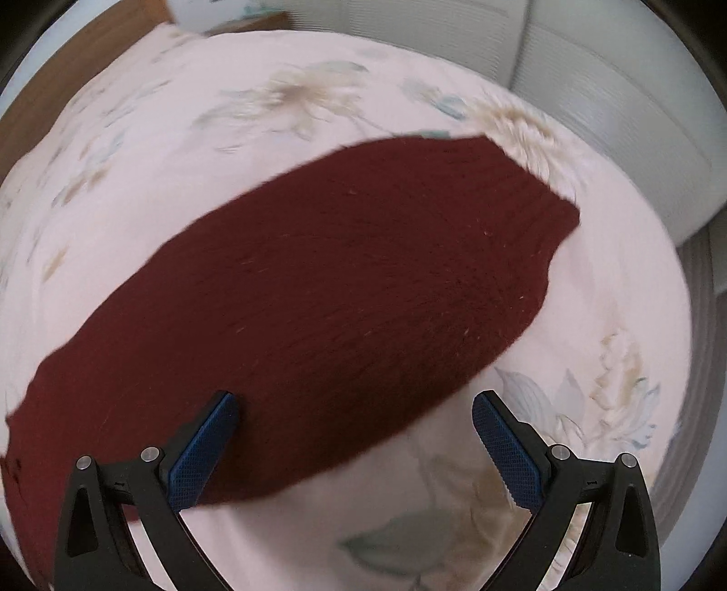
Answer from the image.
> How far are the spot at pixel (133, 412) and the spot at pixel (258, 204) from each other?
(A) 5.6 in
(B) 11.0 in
A
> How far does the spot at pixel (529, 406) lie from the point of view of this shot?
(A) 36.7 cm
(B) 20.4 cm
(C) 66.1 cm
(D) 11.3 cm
D
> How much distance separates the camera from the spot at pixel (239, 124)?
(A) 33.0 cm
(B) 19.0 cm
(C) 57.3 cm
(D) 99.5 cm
B
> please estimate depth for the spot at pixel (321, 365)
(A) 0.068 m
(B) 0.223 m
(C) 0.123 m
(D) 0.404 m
C
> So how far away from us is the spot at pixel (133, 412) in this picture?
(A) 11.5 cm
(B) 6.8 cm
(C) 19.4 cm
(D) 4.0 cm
A
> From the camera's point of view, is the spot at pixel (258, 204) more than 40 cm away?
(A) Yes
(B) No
B
